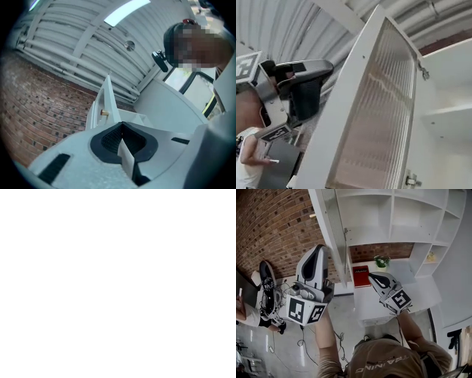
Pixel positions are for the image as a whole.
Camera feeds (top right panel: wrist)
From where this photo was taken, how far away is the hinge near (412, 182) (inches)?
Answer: 10.9 inches or so.
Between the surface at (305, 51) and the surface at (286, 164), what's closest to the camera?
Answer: The surface at (286, 164), I think.
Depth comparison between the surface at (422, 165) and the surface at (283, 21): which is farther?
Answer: The surface at (283, 21) is the more distant one.
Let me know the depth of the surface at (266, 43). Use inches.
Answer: I'd estimate 86.3 inches.
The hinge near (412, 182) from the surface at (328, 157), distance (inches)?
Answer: 10.4 inches
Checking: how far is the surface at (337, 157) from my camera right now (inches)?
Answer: Depth: 7.5 inches.
